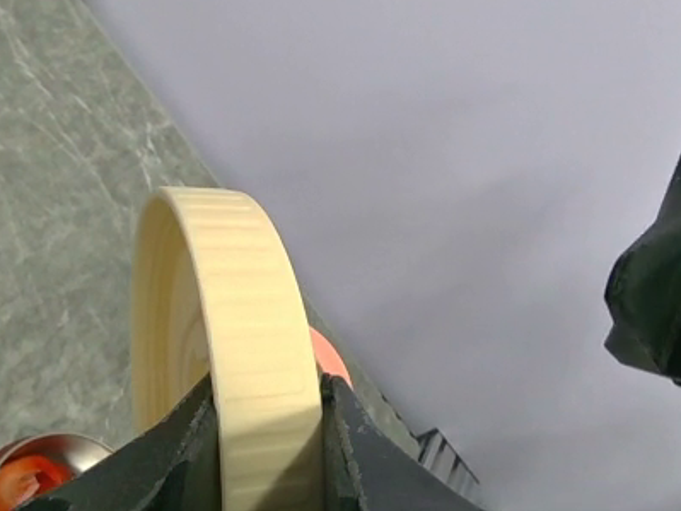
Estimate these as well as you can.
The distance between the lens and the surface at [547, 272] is 74 centimeters.
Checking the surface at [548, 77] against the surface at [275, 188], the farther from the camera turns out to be the surface at [275, 188].
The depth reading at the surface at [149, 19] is 79 centimeters.
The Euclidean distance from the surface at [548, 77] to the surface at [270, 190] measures 33 centimeters.
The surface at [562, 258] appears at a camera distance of 73 centimeters.
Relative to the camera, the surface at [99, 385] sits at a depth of 50 centimeters.
